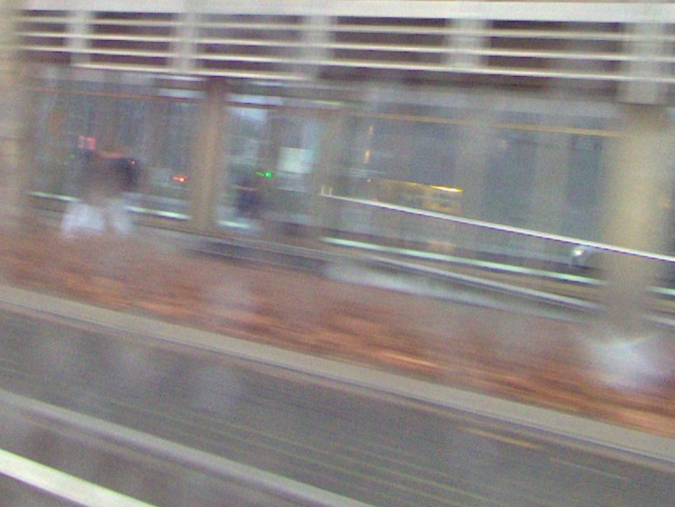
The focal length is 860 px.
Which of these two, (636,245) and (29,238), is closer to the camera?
(29,238)

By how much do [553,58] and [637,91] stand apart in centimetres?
141

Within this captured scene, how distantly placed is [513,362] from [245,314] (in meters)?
2.60

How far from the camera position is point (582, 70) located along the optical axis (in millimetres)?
13641

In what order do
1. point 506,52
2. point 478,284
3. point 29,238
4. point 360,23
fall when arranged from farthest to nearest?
point 360,23
point 478,284
point 506,52
point 29,238

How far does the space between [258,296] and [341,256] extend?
250 inches

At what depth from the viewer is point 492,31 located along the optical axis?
13.2 meters

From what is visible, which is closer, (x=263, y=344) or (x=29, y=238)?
(x=263, y=344)

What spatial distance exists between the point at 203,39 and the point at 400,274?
18.1 feet

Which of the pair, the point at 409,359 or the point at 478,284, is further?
the point at 478,284

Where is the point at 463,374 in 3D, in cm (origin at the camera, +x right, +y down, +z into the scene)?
(106, 100, 771)

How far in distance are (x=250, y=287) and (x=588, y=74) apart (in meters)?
6.02

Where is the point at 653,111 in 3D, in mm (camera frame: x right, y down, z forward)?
(4660, -2060, 13473)

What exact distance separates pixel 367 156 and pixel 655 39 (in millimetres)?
11795

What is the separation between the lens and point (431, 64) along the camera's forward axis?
14.5 meters

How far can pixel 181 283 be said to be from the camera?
872 centimetres

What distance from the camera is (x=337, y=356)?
7873 millimetres

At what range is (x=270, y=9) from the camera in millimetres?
14419

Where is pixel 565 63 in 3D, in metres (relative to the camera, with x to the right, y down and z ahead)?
(3.49, -2.85, 13.75)

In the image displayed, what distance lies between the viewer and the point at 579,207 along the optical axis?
70.9ft

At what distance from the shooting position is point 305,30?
553 inches

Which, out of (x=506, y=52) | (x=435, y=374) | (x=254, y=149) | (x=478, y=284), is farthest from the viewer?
(x=254, y=149)

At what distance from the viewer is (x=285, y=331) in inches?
320
